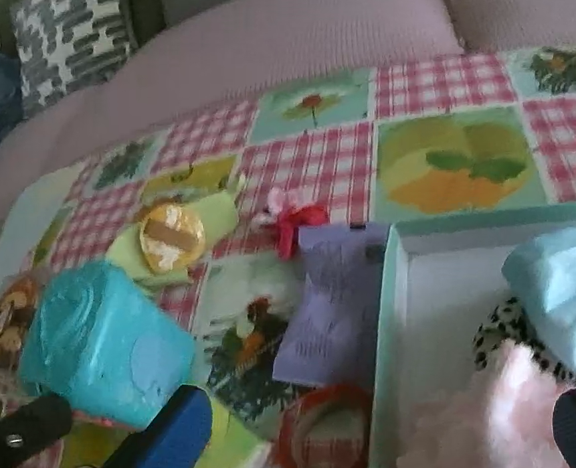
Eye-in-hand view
Find a green cloth. Give the pixel, then the depth in inches.
Answer: 219,216, 12.3 inches
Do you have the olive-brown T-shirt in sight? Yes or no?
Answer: No
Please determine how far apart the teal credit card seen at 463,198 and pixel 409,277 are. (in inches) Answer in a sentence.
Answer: I can't find the teal credit card in this picture.
From the camera, how far is pixel 549,119 in inches? Answer in a sentence.
Answer: The camera is 10.2 inches from pixel 549,119.
how far is it pixel 426,454 to pixel 93,108
(in inches) Tell me briefly.
Answer: Approximately 32.6 inches.
Please tell me the depth of the purple cloth as seen from the camera. (in inches) Tell me briefly.
Answer: Close to 8.7 inches.
